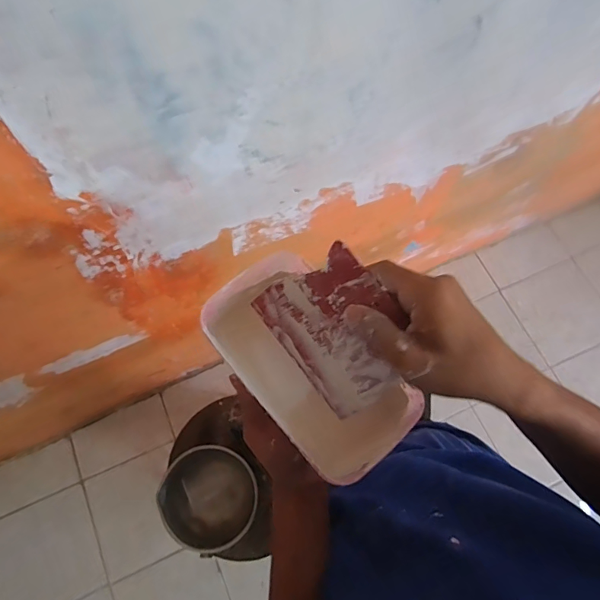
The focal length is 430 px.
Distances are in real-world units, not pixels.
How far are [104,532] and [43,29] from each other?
136.5 centimetres

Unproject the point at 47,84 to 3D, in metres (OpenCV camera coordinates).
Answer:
(-0.211, -0.180, 0.362)

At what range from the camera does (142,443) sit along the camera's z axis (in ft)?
4.471

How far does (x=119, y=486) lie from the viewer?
1322 mm

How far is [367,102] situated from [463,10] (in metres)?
0.142

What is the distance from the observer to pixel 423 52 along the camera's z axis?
51.8cm

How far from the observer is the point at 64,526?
1.278m

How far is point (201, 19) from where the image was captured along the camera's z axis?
370 mm

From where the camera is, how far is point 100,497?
51.58 inches

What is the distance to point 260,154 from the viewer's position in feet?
1.854

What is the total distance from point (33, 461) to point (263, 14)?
1.441 meters

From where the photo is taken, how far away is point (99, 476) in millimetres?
1330

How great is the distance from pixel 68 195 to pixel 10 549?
4.208ft

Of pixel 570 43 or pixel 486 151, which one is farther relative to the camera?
pixel 486 151

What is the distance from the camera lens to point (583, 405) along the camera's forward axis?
326mm

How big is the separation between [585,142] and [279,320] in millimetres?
1252

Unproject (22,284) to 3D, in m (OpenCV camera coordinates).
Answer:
(-0.392, -0.022, 0.610)

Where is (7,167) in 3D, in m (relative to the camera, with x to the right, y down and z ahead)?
(-0.280, -0.127, 0.415)

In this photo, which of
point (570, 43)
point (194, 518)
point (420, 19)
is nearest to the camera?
point (420, 19)

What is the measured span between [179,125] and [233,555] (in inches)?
31.62

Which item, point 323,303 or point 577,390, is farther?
point 577,390

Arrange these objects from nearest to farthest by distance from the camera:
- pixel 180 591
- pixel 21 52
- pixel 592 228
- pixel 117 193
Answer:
1. pixel 21 52
2. pixel 117 193
3. pixel 180 591
4. pixel 592 228
